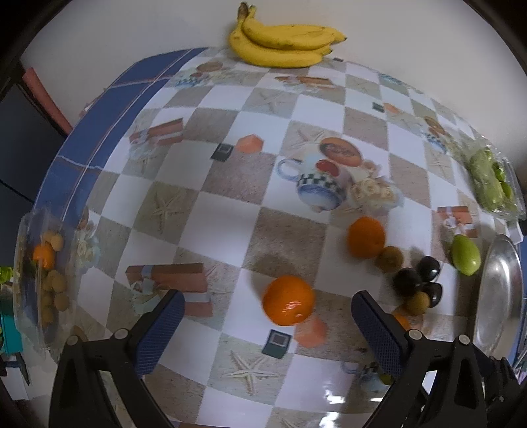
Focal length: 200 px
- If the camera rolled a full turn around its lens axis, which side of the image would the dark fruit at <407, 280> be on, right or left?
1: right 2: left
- 1
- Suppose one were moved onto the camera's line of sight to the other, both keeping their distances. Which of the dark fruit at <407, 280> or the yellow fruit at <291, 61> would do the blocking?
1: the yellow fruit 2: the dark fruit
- 2
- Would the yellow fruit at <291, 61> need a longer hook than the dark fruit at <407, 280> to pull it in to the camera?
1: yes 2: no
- 1
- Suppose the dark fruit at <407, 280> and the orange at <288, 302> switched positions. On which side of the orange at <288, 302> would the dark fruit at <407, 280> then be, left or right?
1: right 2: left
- 2
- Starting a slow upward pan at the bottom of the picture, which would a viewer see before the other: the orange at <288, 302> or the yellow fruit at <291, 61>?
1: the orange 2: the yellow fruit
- 1
